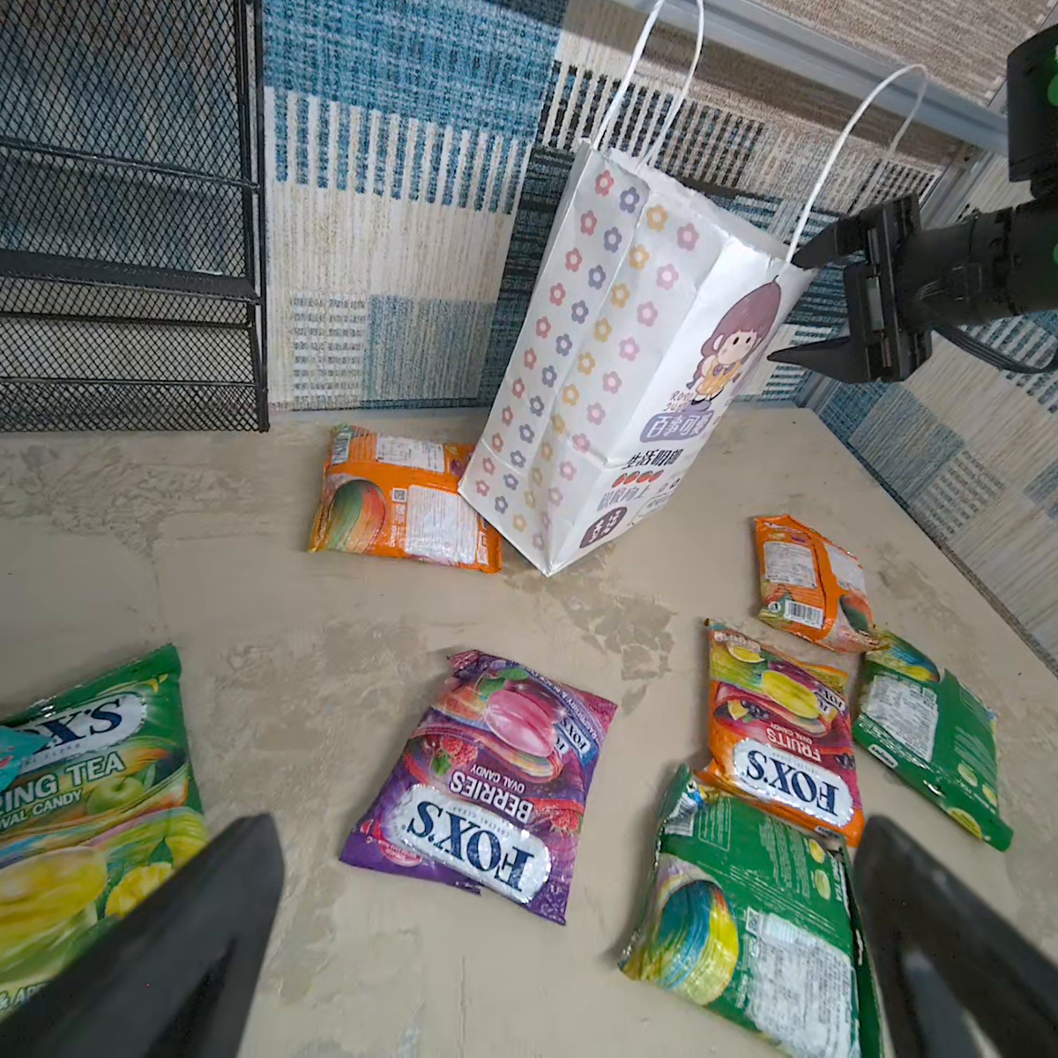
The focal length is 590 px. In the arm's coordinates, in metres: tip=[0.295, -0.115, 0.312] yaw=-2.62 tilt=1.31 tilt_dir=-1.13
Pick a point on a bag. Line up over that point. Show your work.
Bag: pixel (391, 509)
Spot straight below the gripper: below the picture
Error right in the picture: about -0.064 m
Error up in the picture: about 0.328 m
Picture right, in the arm's axes = (cos(yaw), sin(yaw)) = (cos(-2.62), sin(-2.62)) = (-0.867, -0.498)
Picture up, in the arm's axes = (-sin(yaw), cos(yaw)) = (0.498, -0.867)
Move = error right * picture right + error up * picture up = -0.064 * (-0.867, -0.498) + 0.328 * (0.498, -0.867) = (0.219, -0.253) m
Target = tip + move = (0.295, -0.115) + (0.219, -0.253) = (0.514, -0.368) m
Distance to move = sqrt(0.219^2 + (-0.253)^2) = 0.335 m
Lined up to begin with (within 0.02 m)? 0.335 >= 0.02, so no
